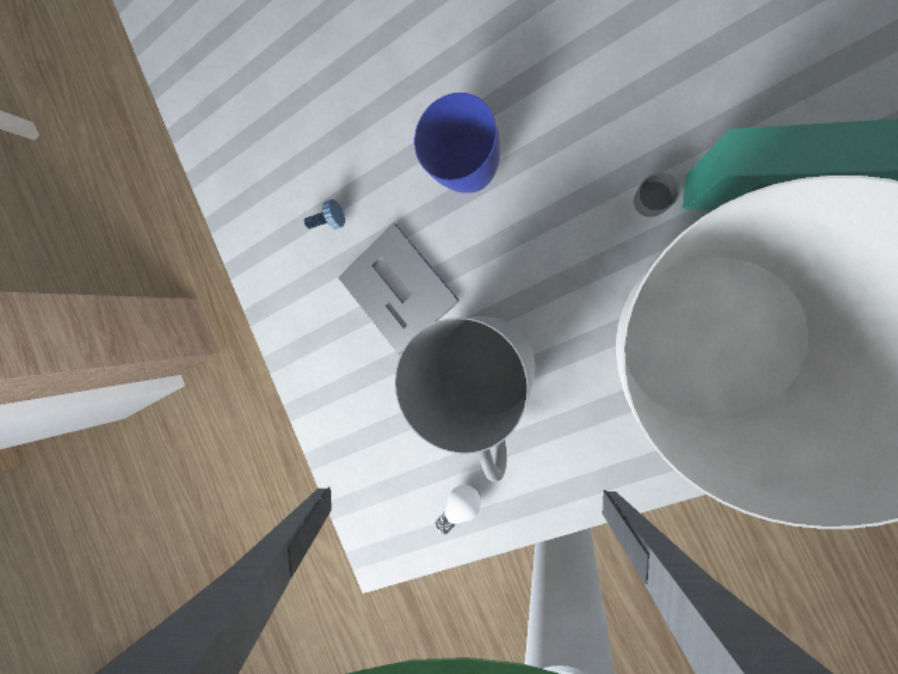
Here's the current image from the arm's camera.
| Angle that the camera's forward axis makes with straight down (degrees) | 16° |
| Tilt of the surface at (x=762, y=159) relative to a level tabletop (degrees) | 0° |
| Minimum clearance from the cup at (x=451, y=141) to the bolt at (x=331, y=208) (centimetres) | 10.8cm |
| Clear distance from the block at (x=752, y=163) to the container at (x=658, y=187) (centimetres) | 0.8cm |
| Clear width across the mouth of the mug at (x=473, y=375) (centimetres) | 9.5cm |
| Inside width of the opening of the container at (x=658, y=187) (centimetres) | 2.8cm |
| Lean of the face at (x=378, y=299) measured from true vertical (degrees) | 90° |
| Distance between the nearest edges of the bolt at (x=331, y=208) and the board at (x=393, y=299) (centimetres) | 3.4cm |
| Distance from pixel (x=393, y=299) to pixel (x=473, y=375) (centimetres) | 11.1cm |
